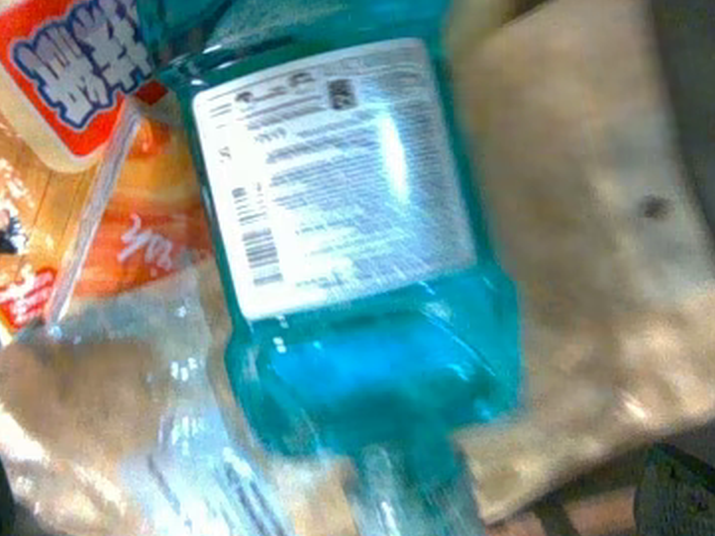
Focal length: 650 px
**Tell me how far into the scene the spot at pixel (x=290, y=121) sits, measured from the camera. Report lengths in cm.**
14.6 cm

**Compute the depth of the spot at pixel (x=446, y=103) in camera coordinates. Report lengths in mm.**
156 mm

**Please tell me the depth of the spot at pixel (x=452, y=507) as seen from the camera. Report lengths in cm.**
16.0 cm

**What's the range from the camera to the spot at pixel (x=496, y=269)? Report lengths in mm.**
159 mm

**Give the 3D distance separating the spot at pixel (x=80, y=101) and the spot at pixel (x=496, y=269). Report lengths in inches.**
4.6 in

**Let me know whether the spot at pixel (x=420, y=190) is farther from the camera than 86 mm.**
yes

